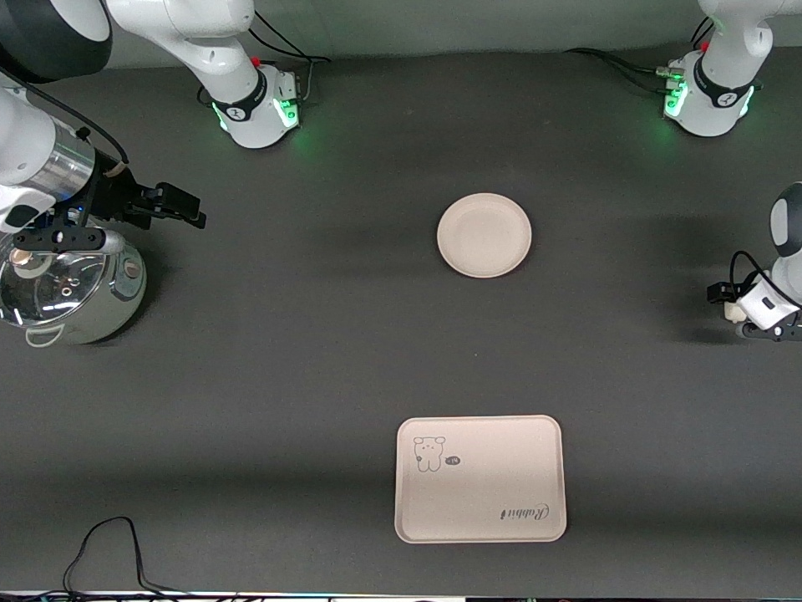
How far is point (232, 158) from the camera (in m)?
1.264
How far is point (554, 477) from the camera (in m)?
0.987
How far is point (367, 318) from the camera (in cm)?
111.1
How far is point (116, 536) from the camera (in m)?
0.988
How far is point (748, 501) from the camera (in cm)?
95.9
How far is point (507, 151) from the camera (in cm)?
122.3
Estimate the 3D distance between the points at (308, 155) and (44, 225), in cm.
71.1
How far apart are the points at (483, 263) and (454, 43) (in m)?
0.581
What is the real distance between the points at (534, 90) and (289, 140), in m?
0.585
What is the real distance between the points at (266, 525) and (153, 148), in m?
0.905
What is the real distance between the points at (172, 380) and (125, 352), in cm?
12.4
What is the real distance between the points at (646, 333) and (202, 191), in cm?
101.4
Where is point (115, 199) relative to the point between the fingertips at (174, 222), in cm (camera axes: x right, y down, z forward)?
0.4, -0.8, -13.4
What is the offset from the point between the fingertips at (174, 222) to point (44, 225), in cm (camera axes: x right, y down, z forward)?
-5.3, 2.7, -16.7
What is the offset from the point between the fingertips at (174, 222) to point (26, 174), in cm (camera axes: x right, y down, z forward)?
-2.2, -1.5, -22.9
